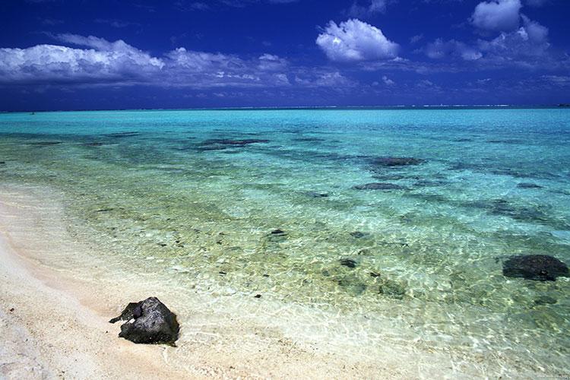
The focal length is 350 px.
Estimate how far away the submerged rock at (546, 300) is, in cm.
559.0
